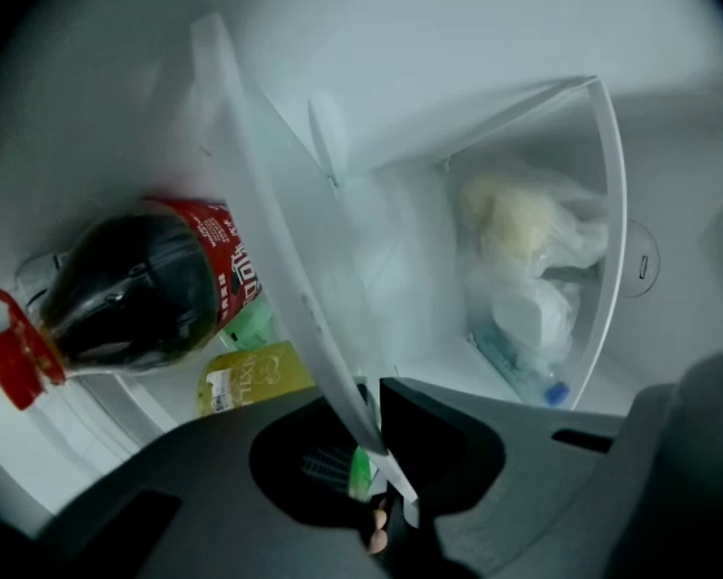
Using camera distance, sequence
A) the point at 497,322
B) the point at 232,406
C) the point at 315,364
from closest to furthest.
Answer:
the point at 315,364 → the point at 232,406 → the point at 497,322

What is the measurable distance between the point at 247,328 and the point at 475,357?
0.42m

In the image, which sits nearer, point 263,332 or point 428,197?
point 263,332

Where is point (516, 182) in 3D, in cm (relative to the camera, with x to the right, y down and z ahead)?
(18.8, -13.1, 18.2)

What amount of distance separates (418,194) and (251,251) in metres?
0.33

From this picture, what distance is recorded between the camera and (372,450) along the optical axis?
0.08 m

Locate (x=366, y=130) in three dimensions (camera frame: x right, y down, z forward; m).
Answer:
(0.002, -0.127, 0.132)

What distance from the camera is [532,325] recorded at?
20.5 centimetres

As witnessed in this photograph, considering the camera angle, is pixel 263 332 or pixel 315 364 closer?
pixel 315 364

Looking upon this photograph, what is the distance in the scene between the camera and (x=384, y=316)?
0.39 m

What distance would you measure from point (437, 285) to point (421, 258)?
0.07 m

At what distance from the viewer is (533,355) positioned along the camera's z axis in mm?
218

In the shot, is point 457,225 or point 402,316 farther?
point 402,316

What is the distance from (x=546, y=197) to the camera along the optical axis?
0.17 meters

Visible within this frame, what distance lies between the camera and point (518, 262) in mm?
206

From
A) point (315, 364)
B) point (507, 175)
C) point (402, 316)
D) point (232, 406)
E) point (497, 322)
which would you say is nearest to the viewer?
point (315, 364)

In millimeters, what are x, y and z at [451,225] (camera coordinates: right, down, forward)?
(166, -118, 332)

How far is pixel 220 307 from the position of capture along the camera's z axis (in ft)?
0.37

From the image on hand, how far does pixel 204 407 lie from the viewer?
13.9cm

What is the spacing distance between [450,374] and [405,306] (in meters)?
0.17

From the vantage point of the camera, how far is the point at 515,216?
0.19 meters

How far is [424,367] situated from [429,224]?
0.30 m
